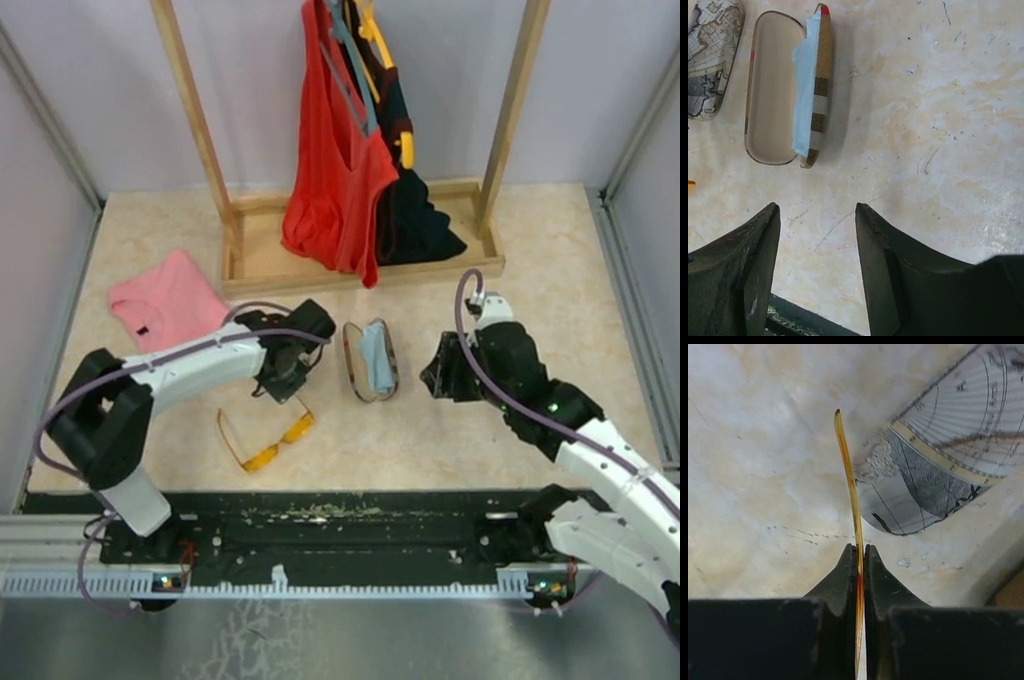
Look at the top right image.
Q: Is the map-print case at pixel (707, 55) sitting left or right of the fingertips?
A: Left
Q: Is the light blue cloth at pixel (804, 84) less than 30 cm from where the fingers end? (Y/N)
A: Y
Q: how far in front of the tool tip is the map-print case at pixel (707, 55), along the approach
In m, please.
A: Approx. 0.230 m
